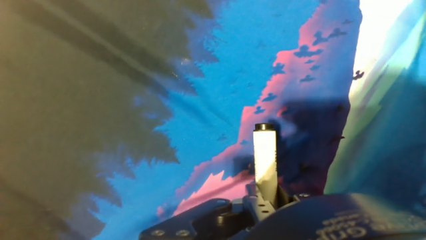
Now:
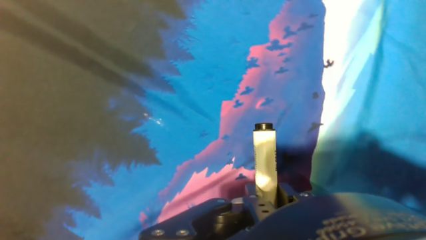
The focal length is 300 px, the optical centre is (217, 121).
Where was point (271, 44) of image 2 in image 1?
[299, 50]
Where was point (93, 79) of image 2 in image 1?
[118, 76]
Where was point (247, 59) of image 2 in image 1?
[273, 65]
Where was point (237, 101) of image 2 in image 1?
[258, 107]
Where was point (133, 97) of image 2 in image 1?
[156, 96]
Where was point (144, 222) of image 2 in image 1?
[160, 215]
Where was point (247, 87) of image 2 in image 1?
[270, 94]
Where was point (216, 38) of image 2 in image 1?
[243, 41]
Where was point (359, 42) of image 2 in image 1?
[394, 54]
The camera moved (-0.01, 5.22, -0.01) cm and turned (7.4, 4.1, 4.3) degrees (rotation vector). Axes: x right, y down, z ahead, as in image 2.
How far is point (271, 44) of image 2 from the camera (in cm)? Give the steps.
Same point in image 1: (299, 50)
Lens distortion: small
Without the rotation = (299, 50) rotated by (-7.4, -4.1, -4.3) degrees = (271, 86)
Disparity in y = 86 - 44 = 42 px
Pixels from centre = 86 - 121 = -35 px
Depth = (focal length * move down - pixels from centre * move ahead) / disparity = (300 * 5.22 - (-35) * (-0.01)) / 42 = (1566 - 0.35) / 42 = 1565.65 / 42 = 37.3 cm
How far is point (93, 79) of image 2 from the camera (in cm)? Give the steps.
Same point in image 1: (118, 76)
Lens distortion: small
Without the rotation = (118, 76) rotated by (-7.4, -4.1, -4.3) degrees = (93, 123)
Disparity in y = 123 - 79 = 44 px
Pixels from centre = 123 - 121 = 2 px
Depth = (focal length * move down - pixels from centre * move ahead) / disparity = (300 * 5.22 - 2 * (-0.01)) / 44 = (1566 - (-0.02)) / 44 = 1566.02 / 44 = 35.6 cm
